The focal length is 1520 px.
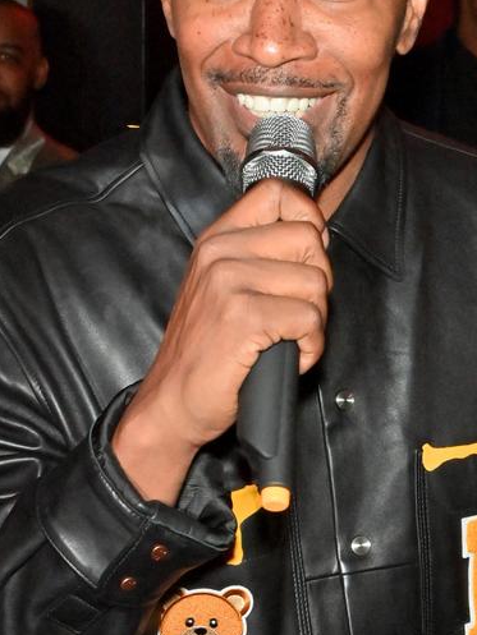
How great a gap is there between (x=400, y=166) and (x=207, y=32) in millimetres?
359

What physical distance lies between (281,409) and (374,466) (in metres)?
0.43

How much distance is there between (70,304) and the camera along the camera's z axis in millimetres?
1503

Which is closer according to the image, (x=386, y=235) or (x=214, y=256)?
(x=214, y=256)

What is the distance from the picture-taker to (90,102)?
14.5 feet

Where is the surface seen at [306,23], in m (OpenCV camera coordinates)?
(0.06, -0.27, 1.42)

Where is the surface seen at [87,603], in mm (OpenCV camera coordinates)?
(-127, 241, 1284)

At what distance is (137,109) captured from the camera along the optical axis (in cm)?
420

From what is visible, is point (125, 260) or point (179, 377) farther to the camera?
point (125, 260)

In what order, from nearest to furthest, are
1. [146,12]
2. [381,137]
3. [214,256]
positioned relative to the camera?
[214,256] < [381,137] < [146,12]

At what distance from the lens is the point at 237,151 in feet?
4.80

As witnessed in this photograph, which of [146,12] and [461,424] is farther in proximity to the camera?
[146,12]

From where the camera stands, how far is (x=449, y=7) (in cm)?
578

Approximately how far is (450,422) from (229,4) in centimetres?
49

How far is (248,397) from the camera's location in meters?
1.15

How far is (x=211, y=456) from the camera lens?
1467mm

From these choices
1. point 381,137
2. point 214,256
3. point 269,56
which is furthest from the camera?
point 381,137

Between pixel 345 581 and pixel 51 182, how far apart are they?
51cm

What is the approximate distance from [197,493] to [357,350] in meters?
0.31

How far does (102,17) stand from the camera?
4.21 meters

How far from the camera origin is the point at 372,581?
59.6 inches

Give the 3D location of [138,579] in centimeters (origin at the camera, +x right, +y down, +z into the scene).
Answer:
(-8, 22, 128)

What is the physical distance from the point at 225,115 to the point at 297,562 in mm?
441
